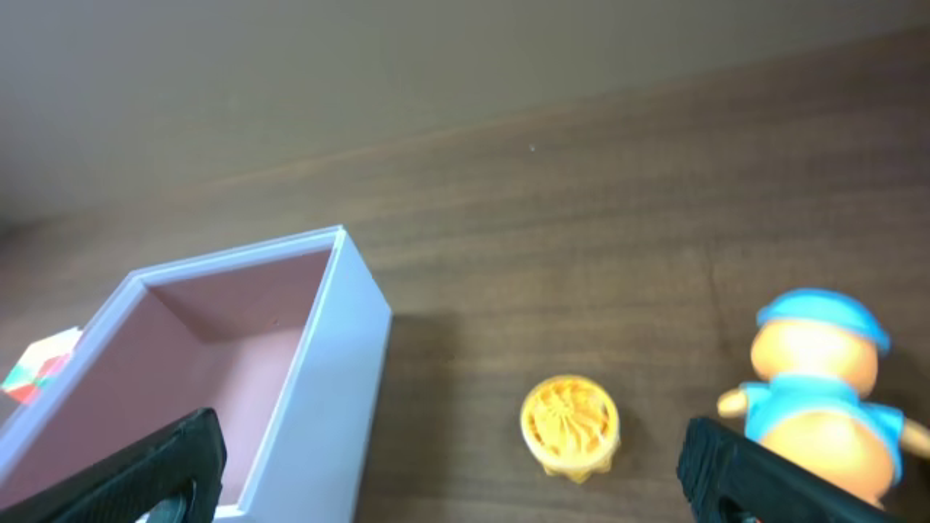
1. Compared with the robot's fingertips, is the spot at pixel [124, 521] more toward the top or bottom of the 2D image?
The spot at pixel [124, 521] is nearer the bottom of the 2D image than the robot's fingertips.
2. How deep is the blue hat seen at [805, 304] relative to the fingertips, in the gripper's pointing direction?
Around 13.3 cm forward.
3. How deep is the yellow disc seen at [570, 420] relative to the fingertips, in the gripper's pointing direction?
Around 12.0 cm forward.
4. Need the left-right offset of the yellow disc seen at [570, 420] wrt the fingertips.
It's 5.7 cm right.
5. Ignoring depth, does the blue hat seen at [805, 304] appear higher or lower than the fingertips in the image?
In the image, the blue hat seen at [805, 304] appears higher than the fingertips.
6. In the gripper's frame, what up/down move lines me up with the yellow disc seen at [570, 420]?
Move 11.0 cm down.
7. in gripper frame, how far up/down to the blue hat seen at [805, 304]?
Go 4.7 cm down.
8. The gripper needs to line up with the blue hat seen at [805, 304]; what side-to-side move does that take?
That's 17.2 cm right.
